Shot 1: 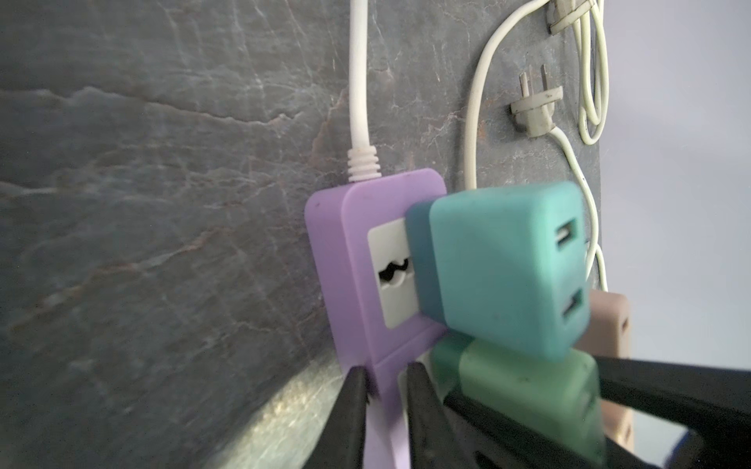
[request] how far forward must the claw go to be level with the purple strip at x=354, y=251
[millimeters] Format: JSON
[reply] {"result_mm": 8}
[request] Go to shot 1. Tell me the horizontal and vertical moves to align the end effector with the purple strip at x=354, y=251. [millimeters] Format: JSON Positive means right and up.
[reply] {"right_mm": -7, "up_mm": 46}
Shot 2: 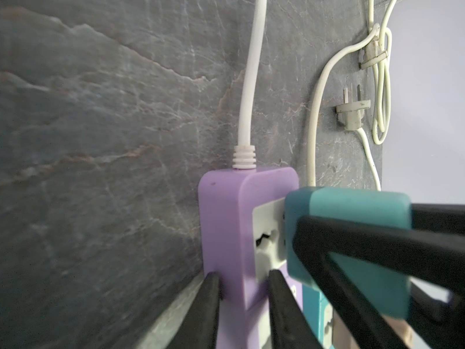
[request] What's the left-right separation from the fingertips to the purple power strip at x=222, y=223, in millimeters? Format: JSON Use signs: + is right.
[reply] {"right_mm": -7}
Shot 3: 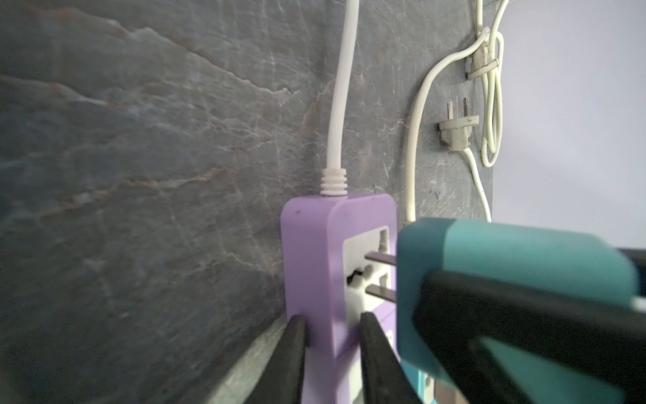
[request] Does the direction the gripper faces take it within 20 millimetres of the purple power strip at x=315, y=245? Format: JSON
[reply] {"result": false}
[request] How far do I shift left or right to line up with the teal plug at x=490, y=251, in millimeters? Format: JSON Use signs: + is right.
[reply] {"right_mm": 39}
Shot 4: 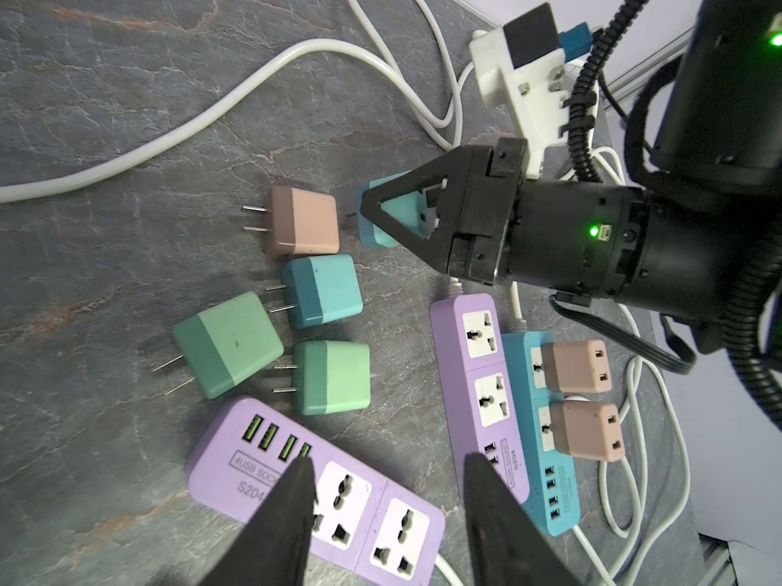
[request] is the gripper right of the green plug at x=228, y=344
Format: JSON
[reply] {"result": true}
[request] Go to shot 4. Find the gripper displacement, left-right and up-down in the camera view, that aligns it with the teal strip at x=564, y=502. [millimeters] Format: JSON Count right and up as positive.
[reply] {"right_mm": 158, "up_mm": -195}
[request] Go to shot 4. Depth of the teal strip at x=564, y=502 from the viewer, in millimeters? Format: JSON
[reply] {"result_mm": 285}
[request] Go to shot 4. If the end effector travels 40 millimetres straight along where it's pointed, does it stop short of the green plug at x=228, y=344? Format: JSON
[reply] {"result": true}
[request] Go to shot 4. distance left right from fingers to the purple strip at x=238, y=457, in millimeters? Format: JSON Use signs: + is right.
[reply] {"right_mm": -72}
